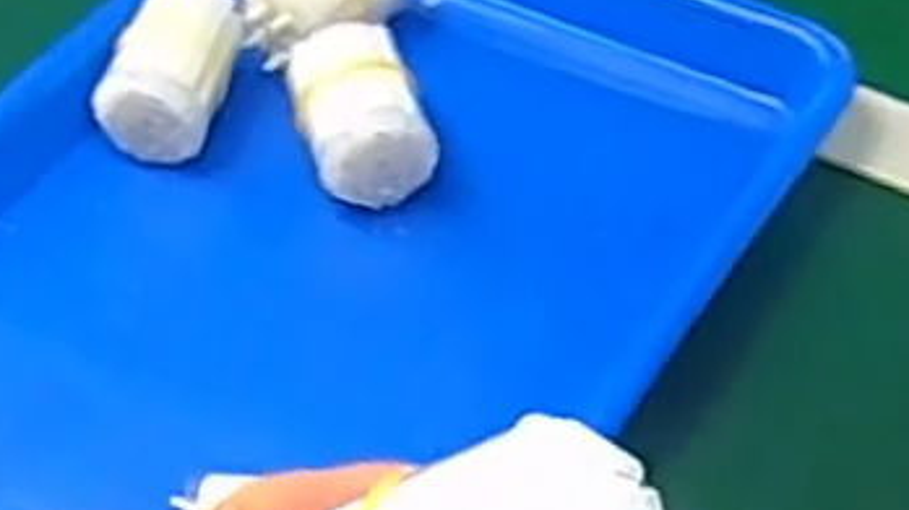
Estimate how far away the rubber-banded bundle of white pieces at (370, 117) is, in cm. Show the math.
Edge pixels: (324, 27), (397, 205)
Actual size ~ 6.6 cm
Apparent size = sqrt((397 - 324)**2 + (205 - 27)**2) = 192 px
Focal length ~ 1660 px
Depth = focal length * actual size / apparent size = 1660 * 6.6 / 192 = 57.1 cm
